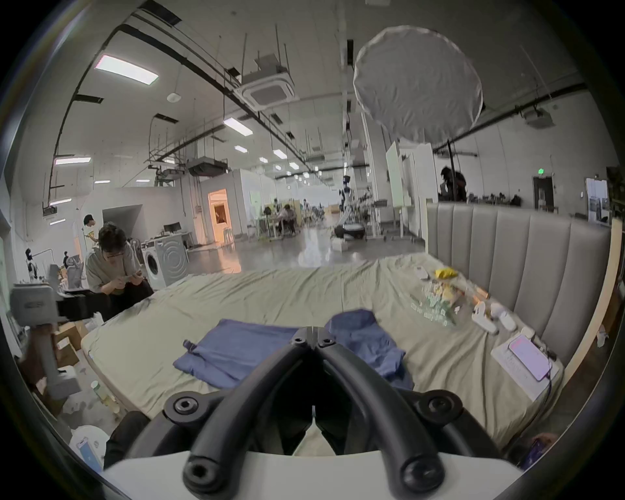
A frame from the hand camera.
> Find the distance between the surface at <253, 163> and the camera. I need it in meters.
Around 7.430 meters.
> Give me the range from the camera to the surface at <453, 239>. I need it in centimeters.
Around 76.2 centimeters.
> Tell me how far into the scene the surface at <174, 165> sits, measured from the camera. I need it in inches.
Around 218.7 inches.
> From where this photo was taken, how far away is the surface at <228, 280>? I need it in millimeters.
Around 1163 millimeters.
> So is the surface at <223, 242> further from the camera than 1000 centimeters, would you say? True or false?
False.
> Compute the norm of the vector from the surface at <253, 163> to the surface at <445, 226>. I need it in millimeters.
Around 8322 millimeters.
